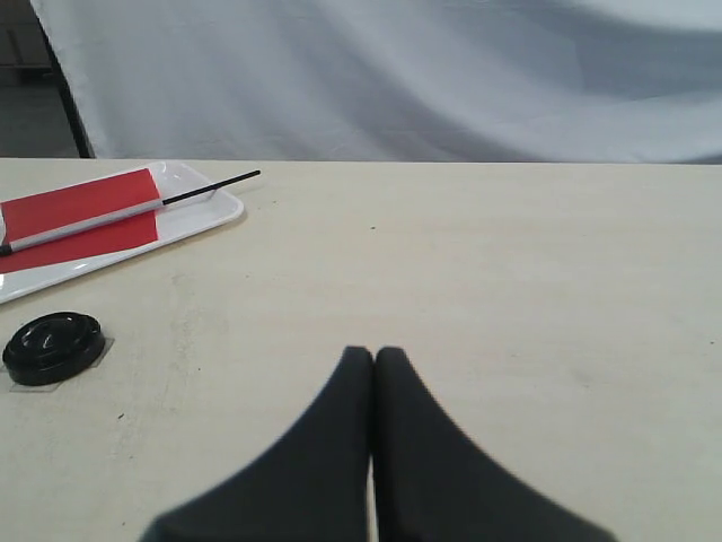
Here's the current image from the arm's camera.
The tray at (216, 216) has a depth from the camera of 59 cm.
The estimated depth of the flag at (79, 208) from the camera is 59 cm.
Along the camera's viewing axis, pixel (168, 412) is 36 cm out.
